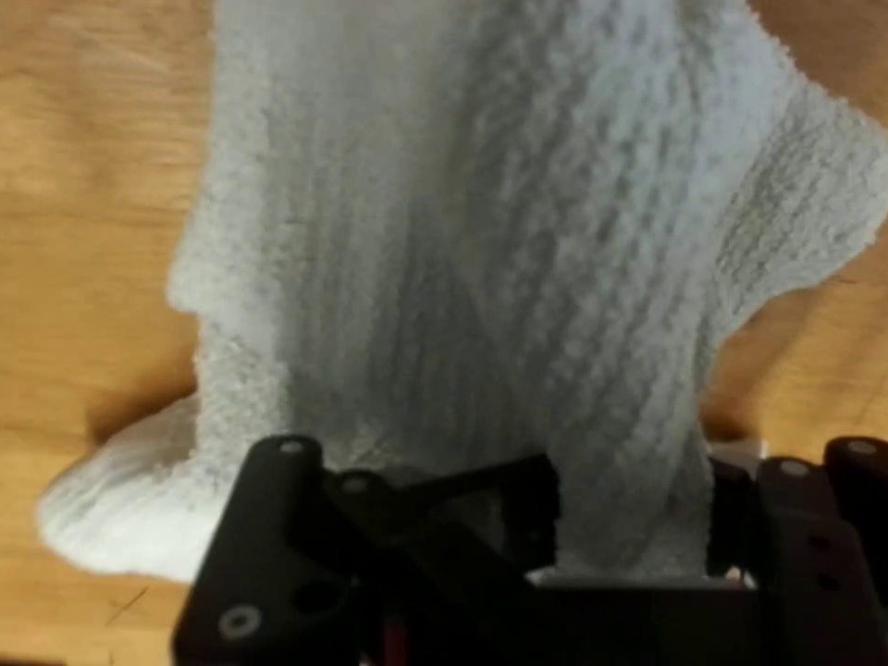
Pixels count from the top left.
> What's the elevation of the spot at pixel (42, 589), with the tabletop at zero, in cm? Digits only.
0.0
